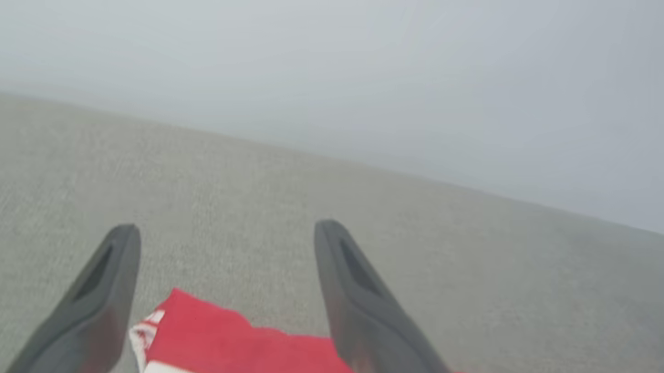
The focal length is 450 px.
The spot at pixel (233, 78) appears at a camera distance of 0.599 m.
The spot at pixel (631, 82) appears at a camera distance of 0.691 m.
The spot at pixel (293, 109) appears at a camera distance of 0.638 m.
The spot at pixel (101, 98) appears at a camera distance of 0.586 m.
